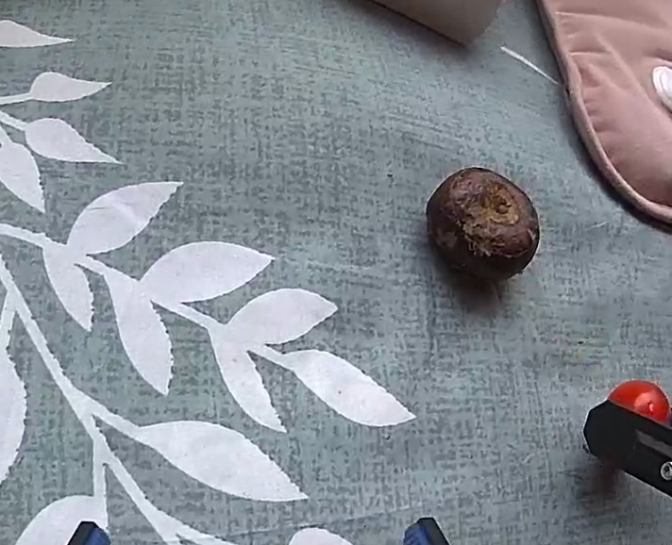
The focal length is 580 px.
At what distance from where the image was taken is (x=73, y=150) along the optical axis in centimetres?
16.6

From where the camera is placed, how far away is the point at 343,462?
15.9 centimetres

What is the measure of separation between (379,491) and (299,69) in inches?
6.03

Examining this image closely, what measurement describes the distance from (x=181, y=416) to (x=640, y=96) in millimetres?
270

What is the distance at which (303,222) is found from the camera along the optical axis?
18.6 cm

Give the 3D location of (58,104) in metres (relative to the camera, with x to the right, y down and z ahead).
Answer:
(-0.088, -0.059, 0.171)

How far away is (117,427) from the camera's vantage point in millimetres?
140

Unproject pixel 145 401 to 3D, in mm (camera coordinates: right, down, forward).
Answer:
(-50, 34, 146)

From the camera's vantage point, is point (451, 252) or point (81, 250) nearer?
point (81, 250)

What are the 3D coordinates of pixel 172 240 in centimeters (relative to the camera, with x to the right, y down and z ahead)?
(-4.8, -1.0, 16.7)

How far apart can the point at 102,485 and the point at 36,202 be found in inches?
3.34

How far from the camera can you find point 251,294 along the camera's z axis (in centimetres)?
17.0

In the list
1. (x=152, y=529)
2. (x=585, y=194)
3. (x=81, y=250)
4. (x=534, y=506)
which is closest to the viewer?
(x=152, y=529)

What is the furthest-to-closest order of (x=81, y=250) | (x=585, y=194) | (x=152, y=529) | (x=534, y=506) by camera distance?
1. (x=585, y=194)
2. (x=534, y=506)
3. (x=81, y=250)
4. (x=152, y=529)

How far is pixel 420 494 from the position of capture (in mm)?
166

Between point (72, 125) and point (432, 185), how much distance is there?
127 mm

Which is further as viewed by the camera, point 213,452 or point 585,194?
point 585,194

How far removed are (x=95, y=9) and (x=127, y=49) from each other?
2.9 centimetres

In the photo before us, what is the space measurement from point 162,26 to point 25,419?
151 millimetres

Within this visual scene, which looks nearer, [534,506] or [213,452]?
[213,452]

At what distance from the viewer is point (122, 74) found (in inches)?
7.28

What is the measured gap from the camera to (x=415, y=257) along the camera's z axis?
0.199 meters

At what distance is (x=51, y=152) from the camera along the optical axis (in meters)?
0.163
